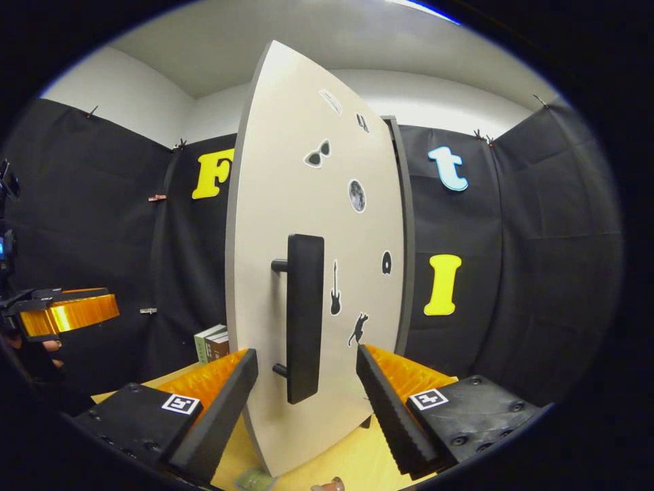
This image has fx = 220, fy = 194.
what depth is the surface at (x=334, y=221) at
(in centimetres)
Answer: Approx. 22.8 centimetres.
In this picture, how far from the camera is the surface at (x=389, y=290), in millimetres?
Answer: Approx. 347 millimetres.
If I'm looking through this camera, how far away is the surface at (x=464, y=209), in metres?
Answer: Approx. 0.846 metres.
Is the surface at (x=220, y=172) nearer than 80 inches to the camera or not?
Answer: Yep.
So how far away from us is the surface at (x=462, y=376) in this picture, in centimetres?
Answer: Approx. 81.0 centimetres.
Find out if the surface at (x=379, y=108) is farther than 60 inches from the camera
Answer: Nope.
